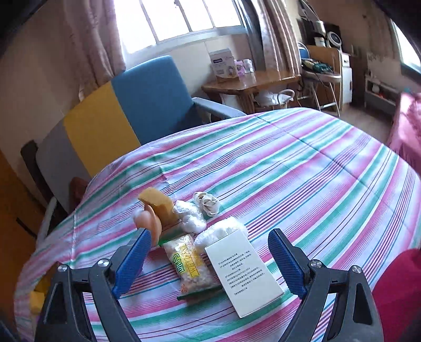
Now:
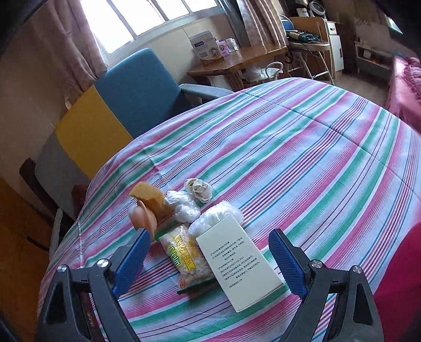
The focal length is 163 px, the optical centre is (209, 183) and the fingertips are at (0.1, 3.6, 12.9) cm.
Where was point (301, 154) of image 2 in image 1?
[305, 182]
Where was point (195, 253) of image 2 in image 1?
[199, 262]
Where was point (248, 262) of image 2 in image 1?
[253, 273]
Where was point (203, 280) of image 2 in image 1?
[204, 288]
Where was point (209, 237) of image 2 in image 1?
[218, 248]
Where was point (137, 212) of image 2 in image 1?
[144, 216]
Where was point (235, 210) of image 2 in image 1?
[242, 227]
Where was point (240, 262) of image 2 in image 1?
[246, 272]
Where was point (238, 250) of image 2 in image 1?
[245, 262]
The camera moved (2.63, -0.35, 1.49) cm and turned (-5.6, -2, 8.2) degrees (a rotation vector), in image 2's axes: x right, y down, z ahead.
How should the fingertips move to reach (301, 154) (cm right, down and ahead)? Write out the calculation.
Same point in image 1: (305, 182)
Lens distortion: too large to triangulate
Depth by eye ≈ 23.7 cm
Right of the camera ≈ 15.4 cm
Down from the camera ≈ -5.0 cm
From the fingertips = (right, down, depth) − fingertips = (15.4, -5.0, 23.7) − (0.1, 3.6, 12.9) = (15.3, -8.6, 10.8) cm
Would closing now pinch that exact spot? no
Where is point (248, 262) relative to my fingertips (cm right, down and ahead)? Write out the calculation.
Same point in image 1: (253, 273)
Lens distortion: too large to triangulate
Depth by eye ≈ 13.5 cm
Right of the camera ≈ 3.6 cm
Down from the camera ≈ 7.3 cm
From the fingertips = (right, down, depth) − fingertips = (3.6, 7.3, 13.5) − (0.1, 3.6, 12.9) = (3.5, 3.7, 0.6) cm
Would closing now pinch that exact spot? no
